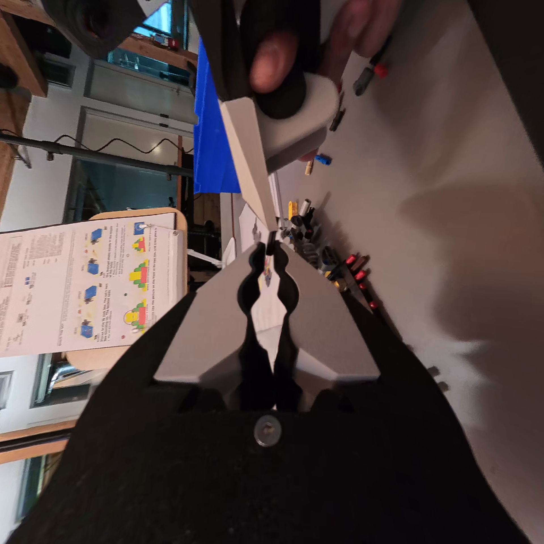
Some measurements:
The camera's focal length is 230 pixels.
**Which one is closer up, point (223, 186) or point (74, 176)?
Options: point (74, 176) | point (223, 186)**
point (223, 186)

**How far into the scene is point (529, 447), counting from the camera?
Options: 9.1 centimeters | 2.8 centimeters | 16.6 centimeters | 5.0 centimeters**
9.1 centimeters

**I want to know how far point (27, 494) is from the camera.
Options: 150.4 centimeters | 263.2 centimeters**
263.2 centimeters

**From where the camera is, is point (205, 198) the more distant one compared to point (1, 310)?
Options: Yes | No**
Yes

**What depth would a depth sensor at the camera report for point (337, 38)?
Options: 2.1 centimeters | 6.8 centimeters | 3.8 centimeters | 12.3 centimeters**
12.3 centimeters

**How far apart, point to point, are point (74, 176) and point (337, 38)?
Options: 502.1 centimeters | 974.5 centimeters**
502.1 centimeters

